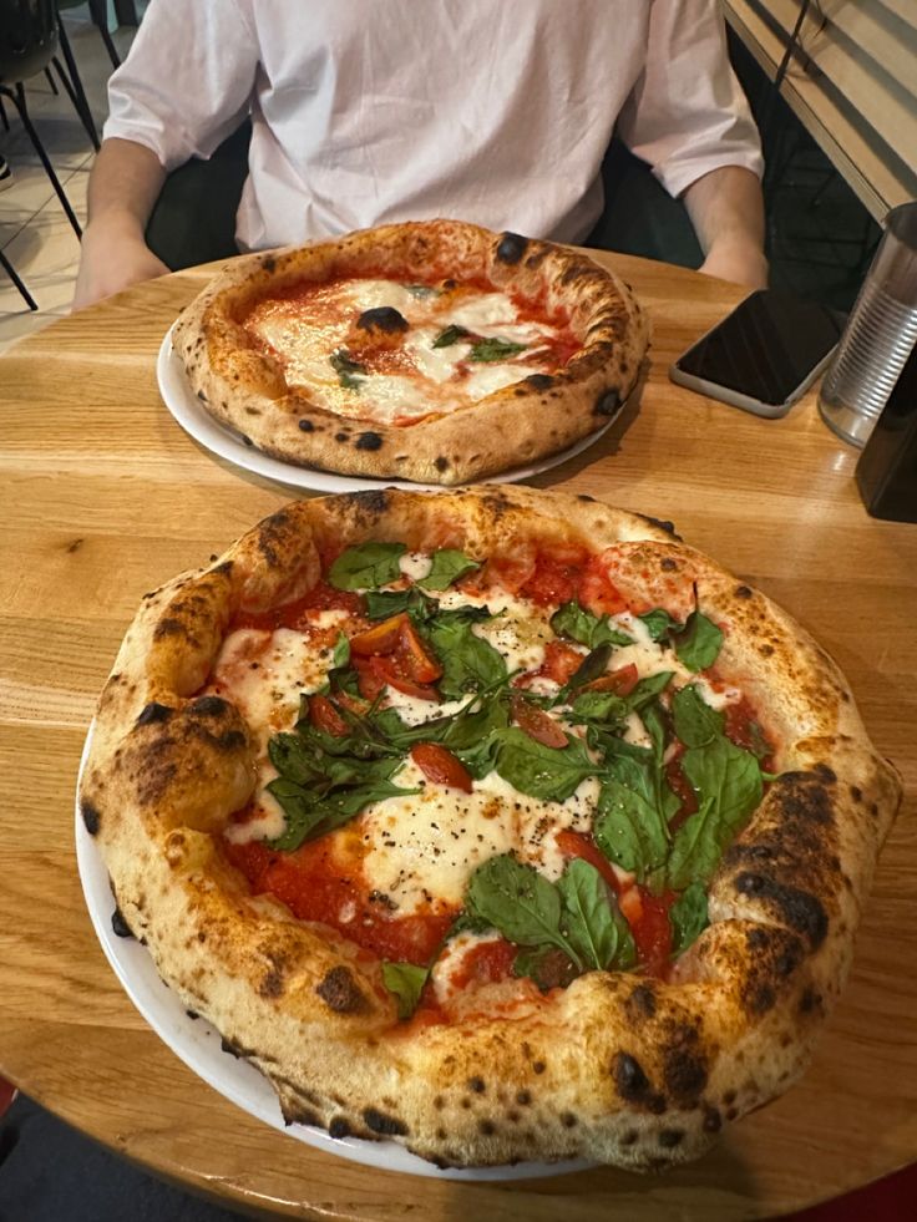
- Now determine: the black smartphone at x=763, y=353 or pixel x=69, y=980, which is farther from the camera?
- The black smartphone at x=763, y=353 is the farther one.
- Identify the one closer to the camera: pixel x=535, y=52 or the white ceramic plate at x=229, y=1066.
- The white ceramic plate at x=229, y=1066 is closest.
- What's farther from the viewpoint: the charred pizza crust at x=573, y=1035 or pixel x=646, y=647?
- That would be pixel x=646, y=647.
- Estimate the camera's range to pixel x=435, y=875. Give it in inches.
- 22.0 inches or so.
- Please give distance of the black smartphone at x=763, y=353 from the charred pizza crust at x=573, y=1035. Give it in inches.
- About 21.1 inches.
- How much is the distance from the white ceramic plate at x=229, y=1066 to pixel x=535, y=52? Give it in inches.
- Roughly 32.7 inches in a straight line.
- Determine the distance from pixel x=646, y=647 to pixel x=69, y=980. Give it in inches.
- Close to 11.4 inches.
